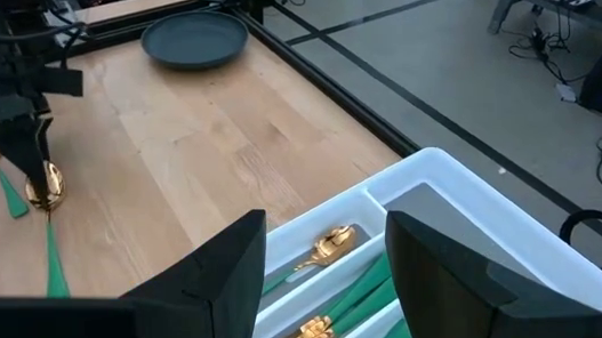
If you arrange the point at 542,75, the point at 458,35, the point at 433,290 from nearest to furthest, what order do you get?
the point at 433,290 → the point at 542,75 → the point at 458,35

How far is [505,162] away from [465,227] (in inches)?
59.34

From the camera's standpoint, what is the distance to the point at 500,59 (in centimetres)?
236.4

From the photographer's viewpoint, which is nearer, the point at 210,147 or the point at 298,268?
the point at 298,268

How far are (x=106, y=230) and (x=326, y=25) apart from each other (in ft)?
8.074

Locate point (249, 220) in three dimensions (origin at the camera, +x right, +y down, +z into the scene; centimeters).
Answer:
(-1.3, 1.3, 9.5)

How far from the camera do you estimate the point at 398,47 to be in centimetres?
243.8

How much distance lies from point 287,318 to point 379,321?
85 millimetres

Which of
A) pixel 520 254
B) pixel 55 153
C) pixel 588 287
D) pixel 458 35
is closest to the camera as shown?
pixel 588 287

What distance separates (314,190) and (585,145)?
1.951m

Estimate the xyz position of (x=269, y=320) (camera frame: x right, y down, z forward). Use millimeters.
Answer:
(-29, 137, 339)

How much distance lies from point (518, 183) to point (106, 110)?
167.4cm

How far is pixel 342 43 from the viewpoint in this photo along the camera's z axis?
243.1cm

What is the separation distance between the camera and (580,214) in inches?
50.18

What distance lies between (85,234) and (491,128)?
1.946 m

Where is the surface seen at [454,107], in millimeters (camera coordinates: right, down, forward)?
(830, -333, 2015)

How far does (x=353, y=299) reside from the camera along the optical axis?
14.52 inches

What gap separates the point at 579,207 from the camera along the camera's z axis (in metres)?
1.577

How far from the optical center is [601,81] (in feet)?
6.413

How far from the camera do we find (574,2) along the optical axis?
2292 mm

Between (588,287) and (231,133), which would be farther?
(231,133)

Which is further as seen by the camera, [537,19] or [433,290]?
[537,19]

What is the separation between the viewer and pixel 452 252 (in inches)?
3.12
